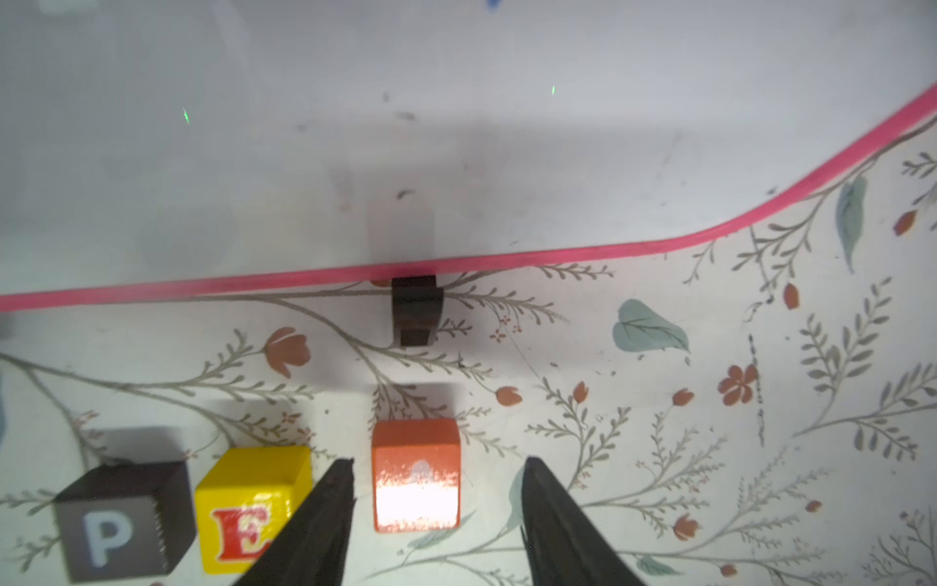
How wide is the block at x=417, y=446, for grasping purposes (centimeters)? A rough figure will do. roughly 3 cm
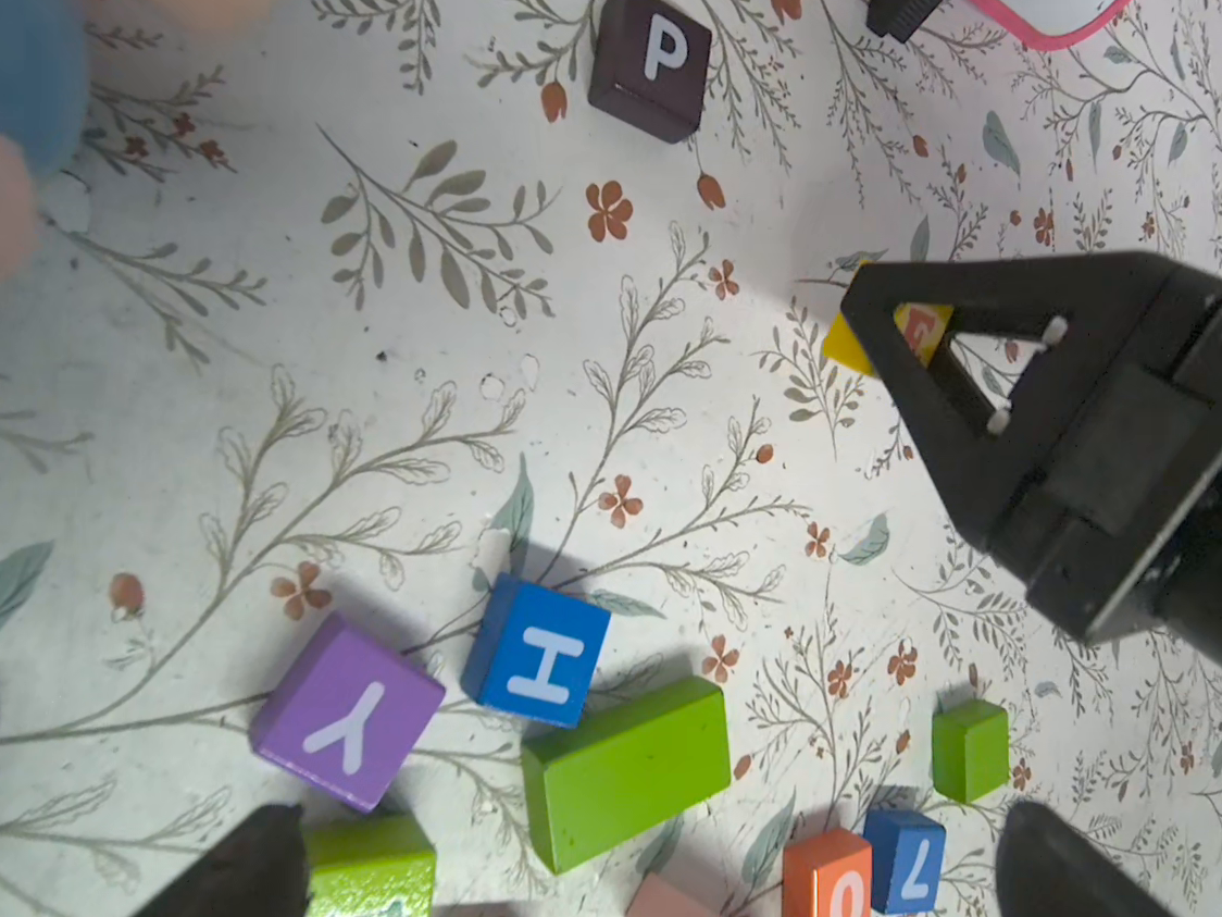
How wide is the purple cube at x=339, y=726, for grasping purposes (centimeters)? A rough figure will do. roughly 3 cm
